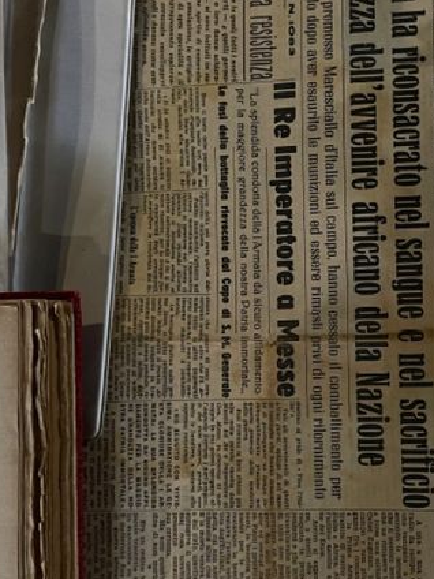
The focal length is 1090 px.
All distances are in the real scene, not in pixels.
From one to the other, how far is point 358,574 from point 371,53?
26 cm

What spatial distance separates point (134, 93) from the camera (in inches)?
22.3

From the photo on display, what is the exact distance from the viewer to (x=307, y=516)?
20.7 inches

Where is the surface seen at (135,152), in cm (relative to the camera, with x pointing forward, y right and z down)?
(56, -4, -7)

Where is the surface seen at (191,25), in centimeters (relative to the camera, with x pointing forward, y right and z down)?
(56, -1, -14)

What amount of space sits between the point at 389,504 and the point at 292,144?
0.18m

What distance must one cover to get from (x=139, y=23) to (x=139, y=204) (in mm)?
95

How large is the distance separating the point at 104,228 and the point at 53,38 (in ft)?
0.33

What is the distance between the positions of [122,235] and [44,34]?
0.11 metres

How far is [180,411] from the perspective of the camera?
1.79 ft

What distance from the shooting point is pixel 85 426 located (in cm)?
54

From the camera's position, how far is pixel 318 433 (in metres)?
0.53

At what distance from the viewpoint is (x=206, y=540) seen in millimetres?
536

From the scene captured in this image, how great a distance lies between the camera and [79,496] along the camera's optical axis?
49 cm

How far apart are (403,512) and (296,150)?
0.19m

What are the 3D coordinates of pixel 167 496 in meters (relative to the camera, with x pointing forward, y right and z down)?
(0.54, -0.02, 0.10)

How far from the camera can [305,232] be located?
540 mm

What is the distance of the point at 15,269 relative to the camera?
21.2 inches
